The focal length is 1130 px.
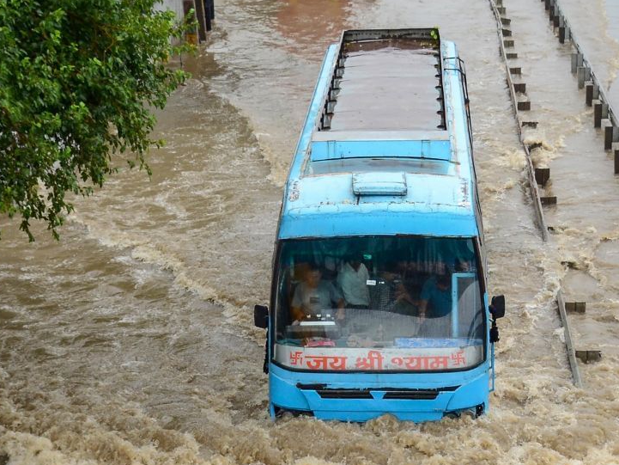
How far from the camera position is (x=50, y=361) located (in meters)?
13.3

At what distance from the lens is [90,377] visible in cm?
1279

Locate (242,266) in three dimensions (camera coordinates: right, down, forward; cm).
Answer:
(-91, 47, 1568)

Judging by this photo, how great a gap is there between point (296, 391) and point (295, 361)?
0.93 feet

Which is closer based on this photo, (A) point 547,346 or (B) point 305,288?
(B) point 305,288

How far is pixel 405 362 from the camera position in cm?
999

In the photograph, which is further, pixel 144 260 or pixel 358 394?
pixel 144 260

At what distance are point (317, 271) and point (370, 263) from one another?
0.48 metres

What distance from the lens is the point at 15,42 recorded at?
932 centimetres

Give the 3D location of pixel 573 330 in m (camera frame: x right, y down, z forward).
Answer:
(3.07, 1.14, 13.04)

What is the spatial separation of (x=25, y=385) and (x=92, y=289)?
279 cm

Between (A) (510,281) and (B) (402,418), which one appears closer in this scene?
(B) (402,418)

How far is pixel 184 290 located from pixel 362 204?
5.38 metres

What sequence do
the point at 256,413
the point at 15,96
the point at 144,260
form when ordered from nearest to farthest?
1. the point at 15,96
2. the point at 256,413
3. the point at 144,260

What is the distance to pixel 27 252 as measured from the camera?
1665 cm

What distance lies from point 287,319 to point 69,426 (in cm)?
283

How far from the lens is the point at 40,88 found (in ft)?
30.9

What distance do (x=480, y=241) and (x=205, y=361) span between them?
4046 millimetres

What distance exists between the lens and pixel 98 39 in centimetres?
1091

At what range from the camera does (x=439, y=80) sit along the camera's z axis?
14.9 meters

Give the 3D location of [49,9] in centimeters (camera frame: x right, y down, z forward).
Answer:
(-239, -205, 1058)

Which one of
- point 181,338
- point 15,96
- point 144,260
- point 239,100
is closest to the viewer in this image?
point 15,96

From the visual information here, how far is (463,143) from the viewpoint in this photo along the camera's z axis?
12.6m
